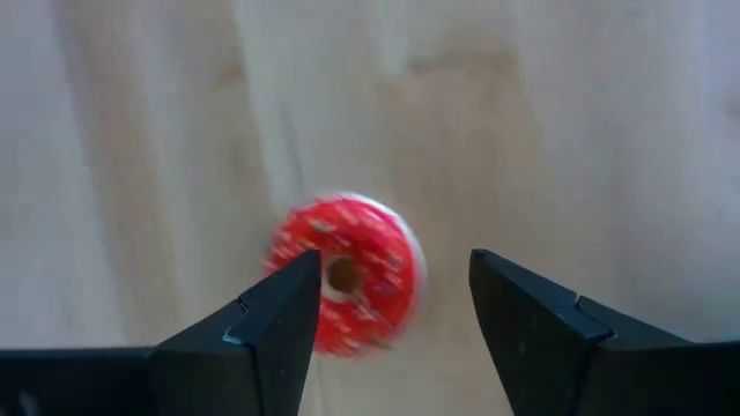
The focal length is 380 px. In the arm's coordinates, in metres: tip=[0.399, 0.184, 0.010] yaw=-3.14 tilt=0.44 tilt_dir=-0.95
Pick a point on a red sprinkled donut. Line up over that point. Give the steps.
Red sprinkled donut: at (345, 275)
Spot straight below the gripper: (404, 272)
Offset right in the image ≈ -0.017 m
Offset up in the image ≈ -0.002 m
Image right, in the arm's axes = (cos(yaw), sin(yaw)) = (cos(-3.14), sin(-3.14)) = (-1.000, -0.002)
Image up, in the arm's axes = (-sin(yaw), cos(yaw)) = (0.002, -1.000)
Move = offset right × image right + offset up × image up = -0.017 × (-1.000, -0.002) + (-0.002) × (0.002, -1.000) = (0.017, 0.002) m
Goal = tip + move = (0.399, 0.184) + (0.017, 0.002) = (0.416, 0.186) m
Distance to move = √(0.017² + 0.002²) = 0.017 m
Lined up before the move (within 0.02 m)? 0.017 < 0.02, so yes
